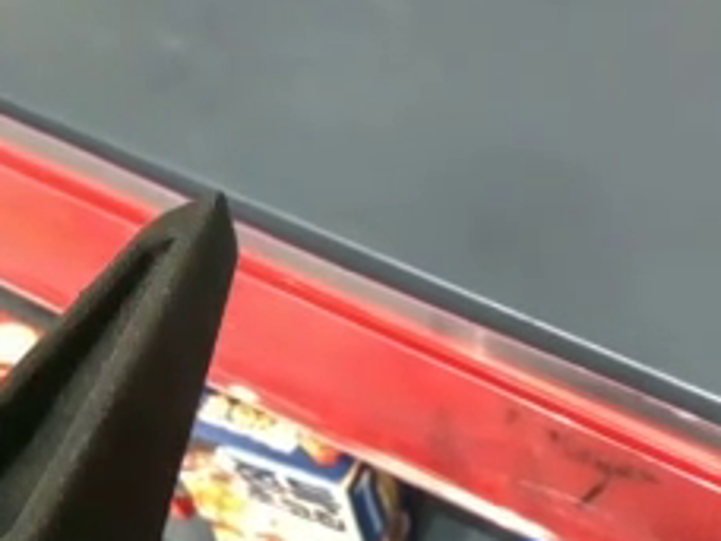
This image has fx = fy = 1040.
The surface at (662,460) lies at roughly 0.204 m from the camera.
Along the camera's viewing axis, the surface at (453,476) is 0.244 m out.
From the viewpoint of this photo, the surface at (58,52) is 0.280 m away.
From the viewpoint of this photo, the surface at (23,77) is 0.275 m away.
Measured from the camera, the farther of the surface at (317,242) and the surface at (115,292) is the surface at (317,242).
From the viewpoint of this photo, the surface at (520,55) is 0.270 m away.
